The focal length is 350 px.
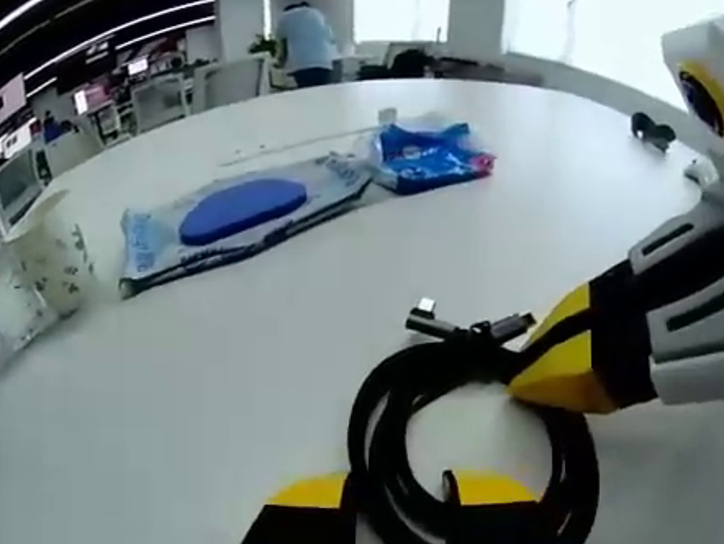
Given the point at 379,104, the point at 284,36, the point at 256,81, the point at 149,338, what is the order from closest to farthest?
the point at 149,338
the point at 379,104
the point at 256,81
the point at 284,36

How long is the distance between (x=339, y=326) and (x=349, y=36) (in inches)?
189.24

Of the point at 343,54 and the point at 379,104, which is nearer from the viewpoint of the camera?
the point at 379,104

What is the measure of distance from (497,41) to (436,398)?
3.10m

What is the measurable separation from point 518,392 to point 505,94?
3.479 feet

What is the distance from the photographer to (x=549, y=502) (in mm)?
99

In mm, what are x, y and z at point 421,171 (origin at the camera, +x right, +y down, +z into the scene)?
(54, -94, 309)

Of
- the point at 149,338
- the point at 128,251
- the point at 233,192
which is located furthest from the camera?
the point at 233,192

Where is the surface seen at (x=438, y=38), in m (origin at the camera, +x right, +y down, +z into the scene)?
(0.666, -2.306, 2.757)

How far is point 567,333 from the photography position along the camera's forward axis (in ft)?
0.40

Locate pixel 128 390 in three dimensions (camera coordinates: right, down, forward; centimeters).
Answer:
(-12.9, 5.8, 15.0)

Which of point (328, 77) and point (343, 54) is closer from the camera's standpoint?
point (328, 77)

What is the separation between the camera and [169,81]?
220.5 centimetres

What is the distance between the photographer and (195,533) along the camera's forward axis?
0.313ft

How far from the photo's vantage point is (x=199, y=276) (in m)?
0.22

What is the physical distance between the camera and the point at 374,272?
215 mm

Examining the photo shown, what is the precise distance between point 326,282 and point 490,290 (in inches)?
3.90

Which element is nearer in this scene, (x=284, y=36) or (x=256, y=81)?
(x=256, y=81)

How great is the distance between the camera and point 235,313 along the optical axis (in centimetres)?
19.2

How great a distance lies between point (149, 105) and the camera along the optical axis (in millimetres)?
2203

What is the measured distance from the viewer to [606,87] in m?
1.68

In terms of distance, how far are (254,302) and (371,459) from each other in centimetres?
11.8

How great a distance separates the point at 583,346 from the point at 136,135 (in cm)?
311.7
